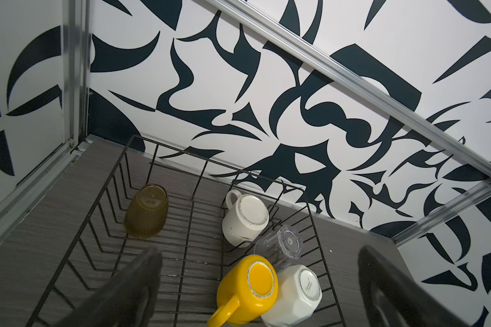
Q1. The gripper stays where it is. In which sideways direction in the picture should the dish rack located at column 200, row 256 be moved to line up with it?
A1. right

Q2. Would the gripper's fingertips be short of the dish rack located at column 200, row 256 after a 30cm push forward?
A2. No

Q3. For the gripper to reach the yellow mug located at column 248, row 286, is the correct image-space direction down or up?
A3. down

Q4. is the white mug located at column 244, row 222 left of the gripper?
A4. Yes

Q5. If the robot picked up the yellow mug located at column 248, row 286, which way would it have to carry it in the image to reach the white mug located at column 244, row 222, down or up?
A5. up

